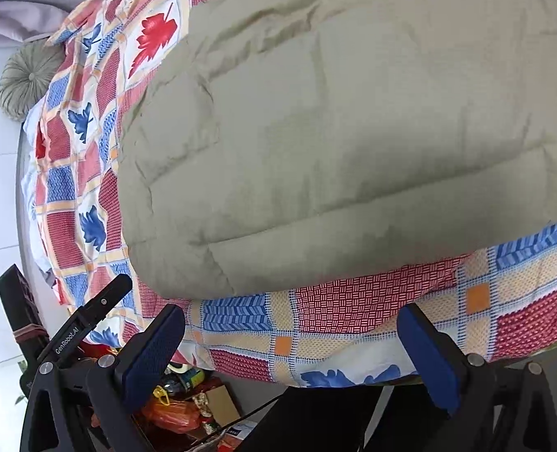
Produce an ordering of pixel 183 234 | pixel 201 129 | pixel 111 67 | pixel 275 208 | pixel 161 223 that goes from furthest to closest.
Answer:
pixel 111 67
pixel 161 223
pixel 183 234
pixel 201 129
pixel 275 208

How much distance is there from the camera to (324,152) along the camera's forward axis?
0.410ft

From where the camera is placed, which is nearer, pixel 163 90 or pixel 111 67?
pixel 163 90

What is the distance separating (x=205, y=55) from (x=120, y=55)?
15.62 inches

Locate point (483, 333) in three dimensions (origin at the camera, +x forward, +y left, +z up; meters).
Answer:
(0.119, -0.142, -0.074)

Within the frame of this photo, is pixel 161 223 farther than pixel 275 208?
Yes

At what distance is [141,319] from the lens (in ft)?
1.21

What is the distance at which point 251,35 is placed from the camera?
0.15 meters

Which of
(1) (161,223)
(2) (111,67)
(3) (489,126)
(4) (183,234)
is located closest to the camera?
(3) (489,126)

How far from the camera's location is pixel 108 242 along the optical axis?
0.42 metres

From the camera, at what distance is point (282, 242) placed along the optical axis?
147 mm

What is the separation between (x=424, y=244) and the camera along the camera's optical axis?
0.11 meters

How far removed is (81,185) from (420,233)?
679 millimetres

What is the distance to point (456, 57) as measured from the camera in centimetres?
8.5

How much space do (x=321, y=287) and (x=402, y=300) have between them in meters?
0.07

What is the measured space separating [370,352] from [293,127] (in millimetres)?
173

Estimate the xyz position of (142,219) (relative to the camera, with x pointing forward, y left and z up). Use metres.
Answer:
(0.250, 0.150, 0.009)

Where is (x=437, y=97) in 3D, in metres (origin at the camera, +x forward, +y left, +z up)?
(0.093, -0.076, 0.064)

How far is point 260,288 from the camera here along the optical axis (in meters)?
0.18

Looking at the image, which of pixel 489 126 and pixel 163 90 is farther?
pixel 163 90

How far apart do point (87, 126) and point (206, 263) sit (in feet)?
1.86

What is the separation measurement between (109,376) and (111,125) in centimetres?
47.7

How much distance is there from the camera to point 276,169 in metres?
0.14
